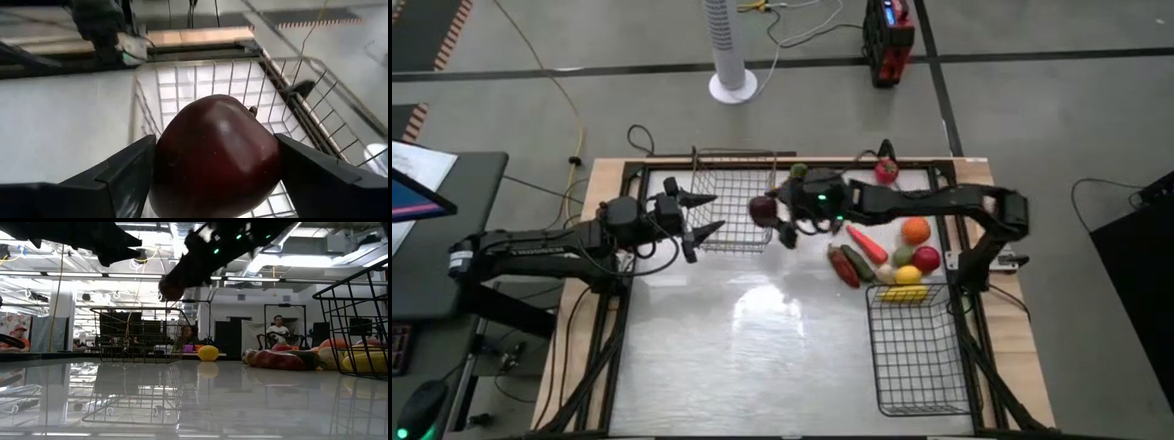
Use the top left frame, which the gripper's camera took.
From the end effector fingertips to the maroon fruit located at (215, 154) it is 0.025 metres.
